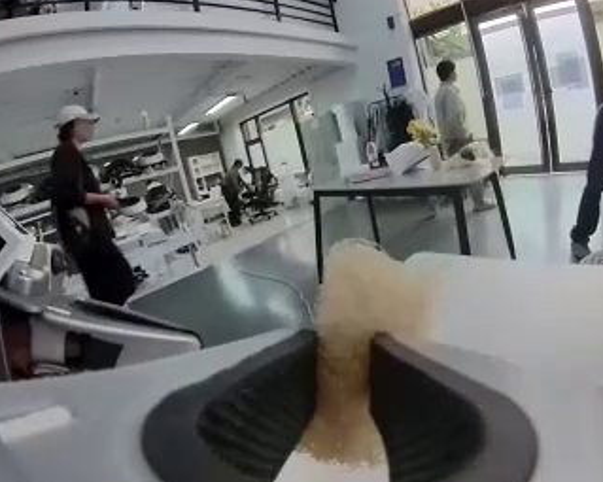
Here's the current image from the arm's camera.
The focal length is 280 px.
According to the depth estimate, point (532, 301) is 0.31 metres from the camera.
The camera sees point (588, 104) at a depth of 2.31 metres.
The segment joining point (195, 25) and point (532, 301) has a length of 3.77 metres.
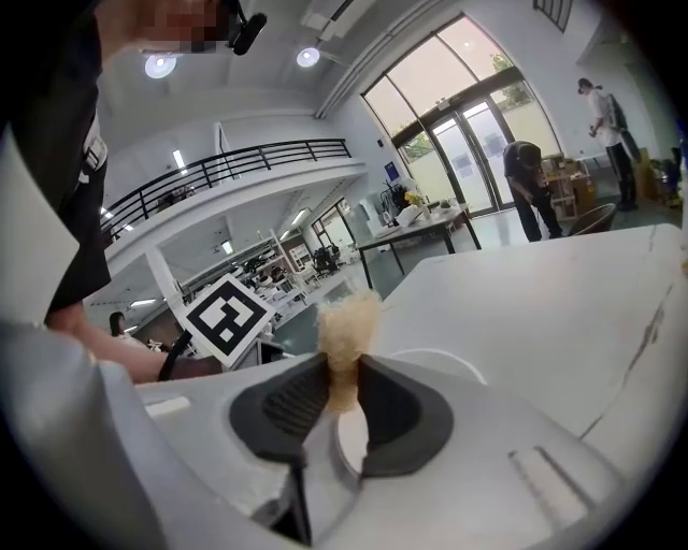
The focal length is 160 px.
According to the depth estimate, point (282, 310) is 3.80 metres from the camera.
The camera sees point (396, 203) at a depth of 3.97 metres.
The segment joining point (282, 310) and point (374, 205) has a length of 3.87 metres.
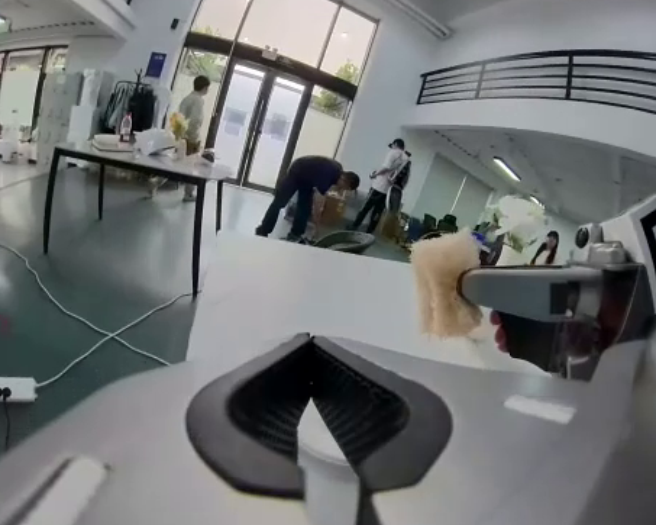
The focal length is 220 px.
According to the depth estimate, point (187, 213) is 2.23 metres from the camera.
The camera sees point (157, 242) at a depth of 1.56 metres.
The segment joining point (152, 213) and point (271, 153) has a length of 2.86 metres.
